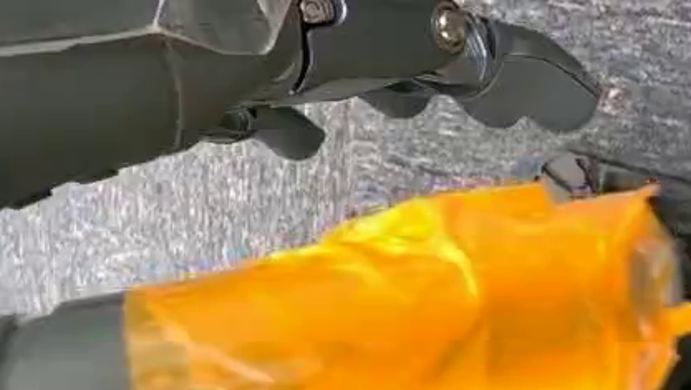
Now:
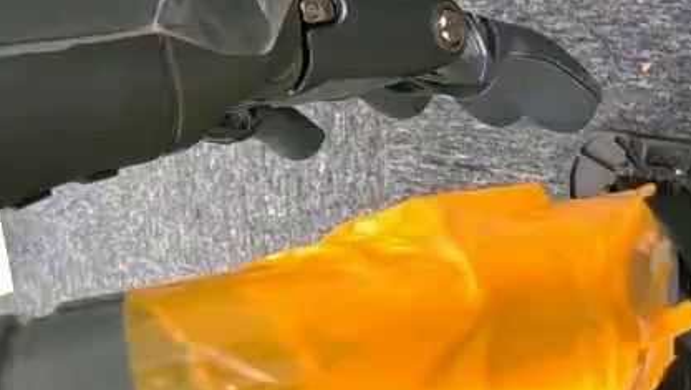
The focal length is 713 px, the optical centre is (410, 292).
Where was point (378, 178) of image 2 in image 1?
[342, 175]
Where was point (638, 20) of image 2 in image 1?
[610, 46]
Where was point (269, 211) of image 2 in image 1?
[229, 193]
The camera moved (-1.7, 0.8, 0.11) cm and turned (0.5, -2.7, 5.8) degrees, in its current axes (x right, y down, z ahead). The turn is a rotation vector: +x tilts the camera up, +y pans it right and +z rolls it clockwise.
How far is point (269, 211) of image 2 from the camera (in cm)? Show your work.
In image 1: (229, 193)
Lens distortion: small
Corrected for the turn = (229, 193) rotated by (-0.5, 2.7, -5.8) degrees = (256, 217)
Parallax in x = 256 - 269 = -13 px
Pixels from centre = 256 - 410 = -154 px
Depth = (focal length · move right - pixels from centre · move ahead) / parallax = (713 · (-1.7) - (-154) · 0.11) / (-13) = (-1212.1 - (-16.94)) / (-13) = -1195.16 / (-13) = 91.9 cm
